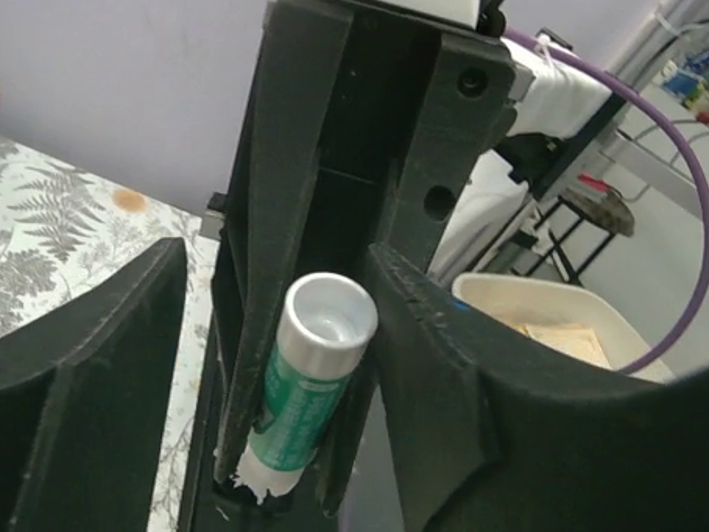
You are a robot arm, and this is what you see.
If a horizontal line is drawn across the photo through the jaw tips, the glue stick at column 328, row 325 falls below it.
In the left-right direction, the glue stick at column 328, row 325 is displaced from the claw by 12mm to the right.
